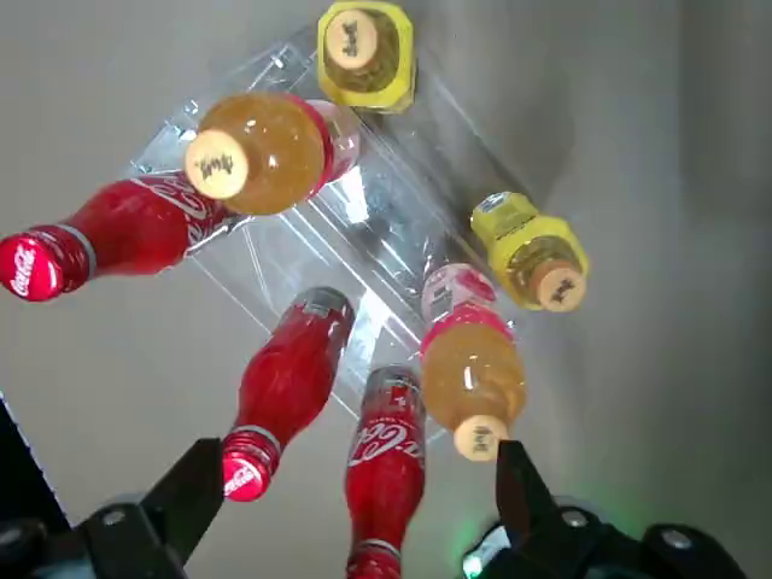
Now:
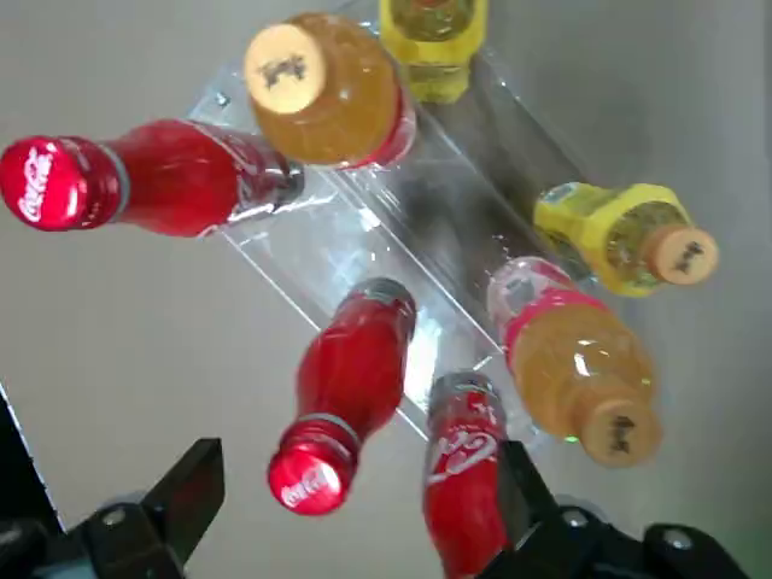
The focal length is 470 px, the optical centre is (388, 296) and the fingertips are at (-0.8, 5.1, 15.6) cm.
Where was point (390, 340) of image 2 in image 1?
[320, 352]
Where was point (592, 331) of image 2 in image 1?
[482, 347]
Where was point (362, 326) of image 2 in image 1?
[296, 342]
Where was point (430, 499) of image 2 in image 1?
[347, 480]
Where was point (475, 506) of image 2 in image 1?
[381, 489]
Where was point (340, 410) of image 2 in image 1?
[268, 421]
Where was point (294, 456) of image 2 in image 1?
[229, 460]
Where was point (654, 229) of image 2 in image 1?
[541, 262]
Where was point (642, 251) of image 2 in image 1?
[532, 278]
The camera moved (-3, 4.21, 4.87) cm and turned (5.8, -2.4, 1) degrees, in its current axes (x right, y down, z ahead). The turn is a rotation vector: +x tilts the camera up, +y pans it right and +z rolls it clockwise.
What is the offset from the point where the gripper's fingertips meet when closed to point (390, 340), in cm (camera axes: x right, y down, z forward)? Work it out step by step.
Match in image 1: (320, 352)
Lens distortion: small
Corrected for the turn = (320, 352) rotated by (-5.8, 2.4, -1) degrees = (340, 402)
Parallax in y = 402 - 340 = 62 px
Pixels from centre = 402 - 296 = 106 px
Depth = (focal length × move down - pixels from centre × move ahead) / parallax = (470 × 4.21 - 106 × 4.87) / 62 = (1978.7 - 516.22) / 62 = 1462.48 / 62 = 23.6 cm
Right of the camera = (x - centre x) × depth / focal length = (390 - 388) × 23.6 / 470 = 0.1 cm
Down from the camera = (y - centre y) × depth / focal length = (340 - 296) × 23.6 / 470 = 2.2 cm
Offset = (right, down, depth) - fingertips = (0.1, 2.2, 23.6) - (-0.8, 5.1, 15.6) = (0.9, -2.9, 8.0) cm
Between the fingers? no
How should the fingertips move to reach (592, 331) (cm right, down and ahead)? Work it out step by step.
Match in image 1: (482, 347)
Lens distortion: small
Corrected for the turn = (482, 347) rotated by (-5.8, 2.4, -1) degrees = (506, 395)
Parallax in x = 506 - 592 = -86 px
Pixels from centre = 506 - 388 = 118 px
Depth = (focal length × move right - pixels from centre × move ahead) / parallax = (470 × (-3) - 118 × 4.87) / (-86) = (-1410 - 574.66) / (-86) = -1984.66 / (-86) = 23.1 cm
Right of the camera = (x - centre x) × depth / focal length = (592 - 388) × 23.1 / 470 = 10.0 cm
Down from the camera = (y - centre y) × depth / focal length = (331 - 296) × 23.1 / 470 = 1.7 cm
Offset = (right, down, depth) - fingertips = (10.0, 1.7, 23.1) - (-0.8, 5.1, 15.6) = (10.8, -3.4, 7.5) cm
Between the fingers? no
